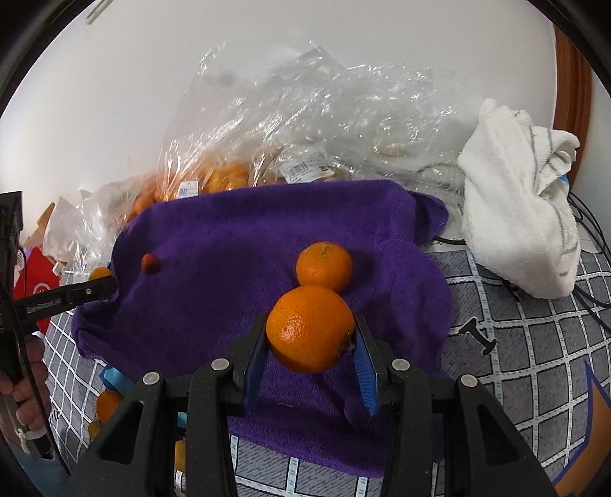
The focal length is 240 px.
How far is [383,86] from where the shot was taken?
20.5 cm

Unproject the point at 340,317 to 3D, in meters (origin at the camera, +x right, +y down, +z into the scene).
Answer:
(0.013, 0.026, 0.103)

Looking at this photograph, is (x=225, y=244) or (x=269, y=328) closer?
(x=269, y=328)

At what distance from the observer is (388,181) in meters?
0.194

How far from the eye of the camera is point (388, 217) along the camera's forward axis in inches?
7.28

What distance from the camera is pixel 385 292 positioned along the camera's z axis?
157 millimetres

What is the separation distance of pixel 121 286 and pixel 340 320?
0.882 feet

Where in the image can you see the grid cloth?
[534,343]

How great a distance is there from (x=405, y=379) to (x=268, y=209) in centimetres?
20.7

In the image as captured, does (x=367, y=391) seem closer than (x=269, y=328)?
Yes

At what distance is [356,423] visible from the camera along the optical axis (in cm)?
10.5

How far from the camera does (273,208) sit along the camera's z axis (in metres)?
0.235

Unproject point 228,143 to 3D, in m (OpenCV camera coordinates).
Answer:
(-0.117, -0.167, 0.293)

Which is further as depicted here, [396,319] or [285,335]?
[396,319]

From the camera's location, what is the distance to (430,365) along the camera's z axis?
109mm

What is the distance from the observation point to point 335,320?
0.331 ft

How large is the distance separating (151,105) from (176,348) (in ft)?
1.351

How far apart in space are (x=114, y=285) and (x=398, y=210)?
0.268 m
